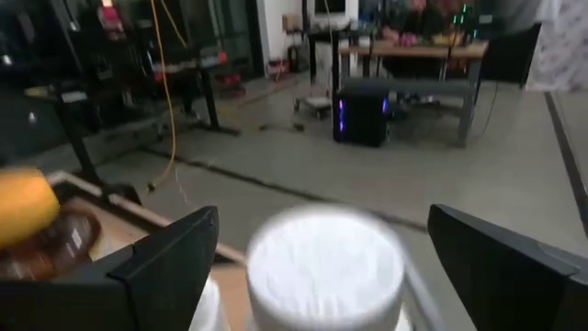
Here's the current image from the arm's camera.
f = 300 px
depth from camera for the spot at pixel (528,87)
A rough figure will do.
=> 4.3 meters
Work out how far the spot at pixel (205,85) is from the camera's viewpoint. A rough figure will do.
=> 3.3 meters
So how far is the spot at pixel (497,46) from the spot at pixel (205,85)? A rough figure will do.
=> 3.2 meters
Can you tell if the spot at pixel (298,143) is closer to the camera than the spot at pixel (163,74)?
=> no
